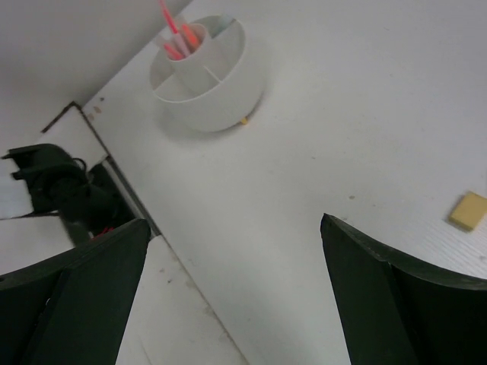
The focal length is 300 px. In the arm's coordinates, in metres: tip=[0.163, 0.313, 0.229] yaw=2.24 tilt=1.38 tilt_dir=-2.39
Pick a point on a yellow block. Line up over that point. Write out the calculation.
Yellow block: pixel (467, 214)
Spot straight below the gripper: (312, 286)
Gap right in the picture: about 0.155 m
Gap up in the picture: about 0.053 m
Picture right, in the arm's axes = (cos(yaw), sin(yaw)) = (cos(2.24), sin(2.24)) = (-0.620, 0.784)
Picture up, in the arm's axes = (-sin(yaw), cos(yaw)) = (-0.784, -0.620)
Move = gap right * picture right + gap up * picture up = 0.155 * (-0.620, 0.784) + 0.053 * (-0.784, -0.620) = (-0.138, 0.089) m
New position = tip + move = (0.163, 0.313) + (-0.138, 0.089) = (0.025, 0.402) m
Distance to move = sqrt((-0.138)^2 + 0.089^2) = 0.164 m
Lined up before moving (within 0.02 m)? 0.164 >= 0.02, so no
